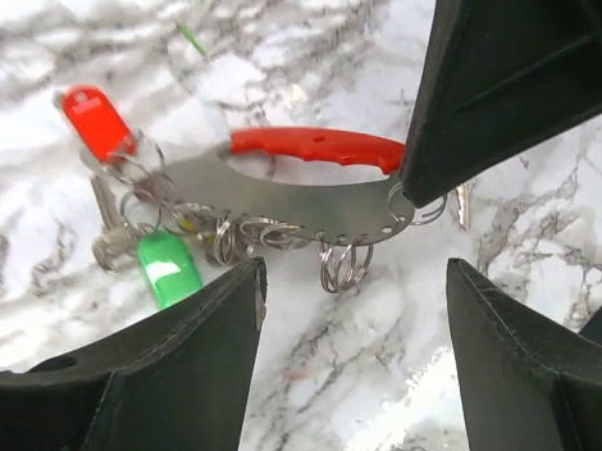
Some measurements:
### Horizontally, is the green tag on the left of the gripper?
yes

### Hey, can you tell whether the red-tagged key is left or right of the gripper in this picture?
left

### Image question: is the red-tagged key up or down from the green tag?
up

